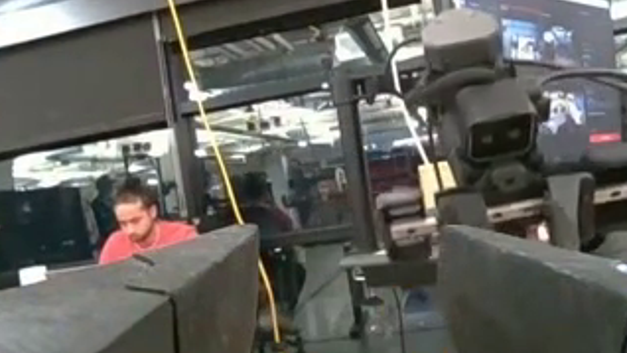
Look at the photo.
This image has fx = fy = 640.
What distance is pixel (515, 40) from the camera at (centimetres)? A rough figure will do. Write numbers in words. one hundred seventeen centimetres
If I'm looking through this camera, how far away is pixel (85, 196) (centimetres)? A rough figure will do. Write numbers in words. three hundred fifty-two centimetres
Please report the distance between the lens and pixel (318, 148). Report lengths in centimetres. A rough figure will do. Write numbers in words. three hundred forty centimetres
